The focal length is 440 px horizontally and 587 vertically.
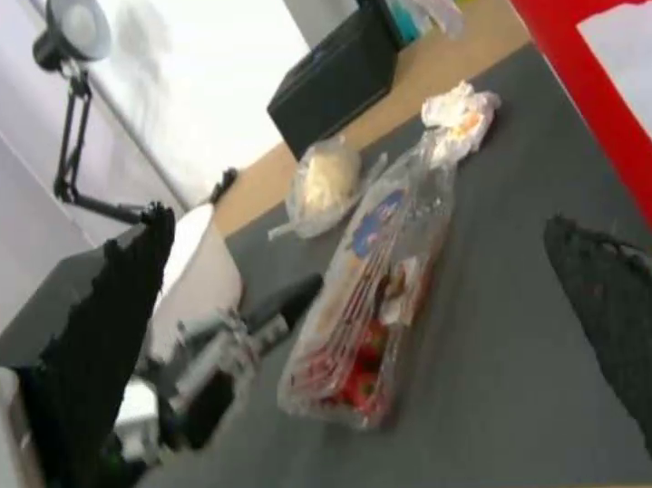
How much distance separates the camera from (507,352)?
0.918 feet

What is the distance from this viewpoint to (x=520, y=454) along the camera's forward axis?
239 mm

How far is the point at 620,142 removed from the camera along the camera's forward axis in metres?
0.199

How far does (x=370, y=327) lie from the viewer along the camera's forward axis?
0.338m

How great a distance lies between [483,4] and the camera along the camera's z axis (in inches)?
25.99

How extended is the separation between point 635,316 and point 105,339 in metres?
0.104

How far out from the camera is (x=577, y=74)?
0.652 ft

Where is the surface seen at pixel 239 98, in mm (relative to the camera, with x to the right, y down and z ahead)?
(-199, -253, 1000)

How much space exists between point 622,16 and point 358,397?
8.48 inches

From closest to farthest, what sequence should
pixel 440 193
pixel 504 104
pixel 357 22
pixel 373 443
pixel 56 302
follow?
1. pixel 56 302
2. pixel 373 443
3. pixel 440 193
4. pixel 504 104
5. pixel 357 22

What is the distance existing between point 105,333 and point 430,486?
22.6 cm

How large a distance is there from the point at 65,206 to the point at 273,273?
109.1cm

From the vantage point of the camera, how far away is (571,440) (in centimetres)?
22.6

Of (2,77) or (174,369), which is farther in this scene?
(2,77)

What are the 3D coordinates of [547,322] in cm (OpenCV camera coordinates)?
(13.7, 3.7, 27.3)

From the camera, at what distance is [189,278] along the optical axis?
0.516 metres

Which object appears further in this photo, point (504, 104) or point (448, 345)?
point (504, 104)

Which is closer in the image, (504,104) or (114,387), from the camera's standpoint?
(114,387)

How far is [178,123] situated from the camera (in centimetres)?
110.8

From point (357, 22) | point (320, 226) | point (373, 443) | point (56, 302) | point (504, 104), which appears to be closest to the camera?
point (56, 302)

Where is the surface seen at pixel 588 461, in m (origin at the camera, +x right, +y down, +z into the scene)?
(0.128, 0.080, 0.216)

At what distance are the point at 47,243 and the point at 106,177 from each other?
0.279 meters

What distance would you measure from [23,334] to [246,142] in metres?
1.018
